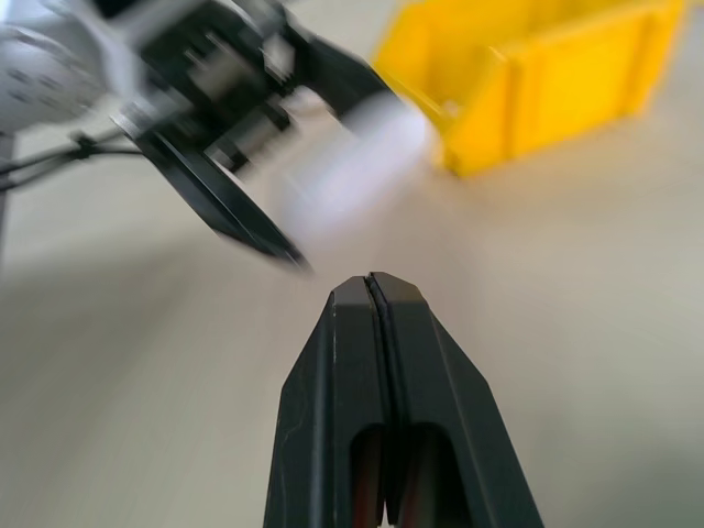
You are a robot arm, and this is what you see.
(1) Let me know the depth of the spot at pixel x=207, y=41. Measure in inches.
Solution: 6.6
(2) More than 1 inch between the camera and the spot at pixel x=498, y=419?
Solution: yes
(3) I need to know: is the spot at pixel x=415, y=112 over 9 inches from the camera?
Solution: no
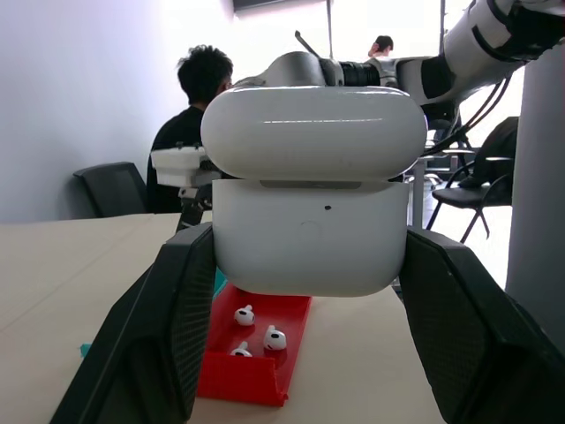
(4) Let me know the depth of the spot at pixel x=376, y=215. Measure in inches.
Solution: 3.3
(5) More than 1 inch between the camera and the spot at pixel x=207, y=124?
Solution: yes
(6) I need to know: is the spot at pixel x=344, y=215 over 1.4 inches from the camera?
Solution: yes
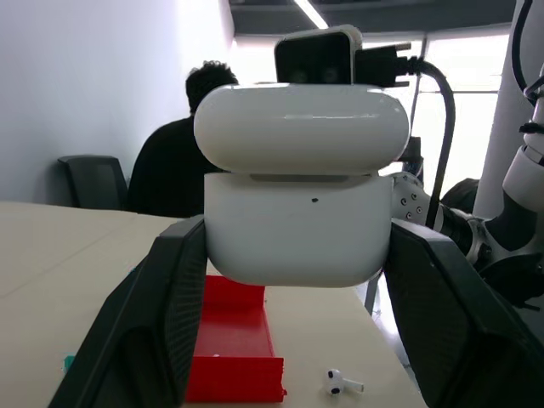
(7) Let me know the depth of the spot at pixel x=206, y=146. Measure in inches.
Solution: 3.2
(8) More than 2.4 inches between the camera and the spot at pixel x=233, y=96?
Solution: yes
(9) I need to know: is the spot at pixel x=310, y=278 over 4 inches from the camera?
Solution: no
